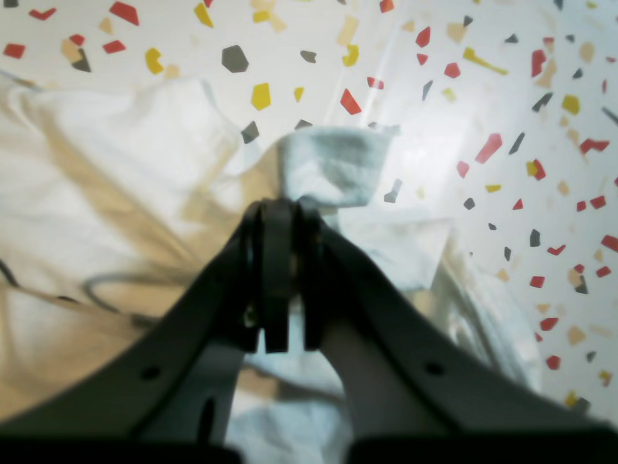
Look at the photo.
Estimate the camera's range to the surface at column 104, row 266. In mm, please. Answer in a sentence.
That's 160 mm.

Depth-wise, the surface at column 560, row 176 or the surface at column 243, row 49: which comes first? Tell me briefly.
Should be the surface at column 243, row 49.

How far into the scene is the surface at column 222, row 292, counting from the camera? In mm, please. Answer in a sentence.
The depth is 77 mm.

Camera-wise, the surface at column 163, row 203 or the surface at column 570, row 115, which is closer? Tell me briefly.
The surface at column 163, row 203, I think.

